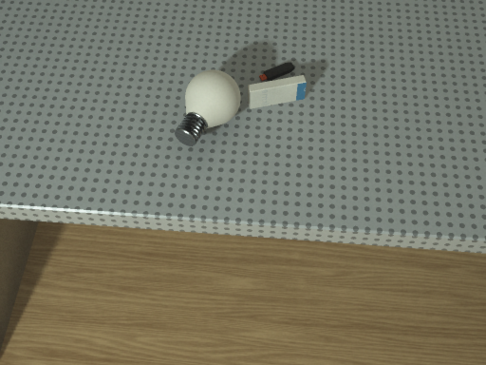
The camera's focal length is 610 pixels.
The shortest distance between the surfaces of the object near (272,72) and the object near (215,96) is 5 cm.
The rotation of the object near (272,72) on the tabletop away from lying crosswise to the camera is 27°.
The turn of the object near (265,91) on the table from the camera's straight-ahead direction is 77°.
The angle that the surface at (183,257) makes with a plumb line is 90°.
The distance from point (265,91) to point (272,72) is 5 cm.
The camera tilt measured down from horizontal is 58°.
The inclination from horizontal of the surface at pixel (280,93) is 90°.
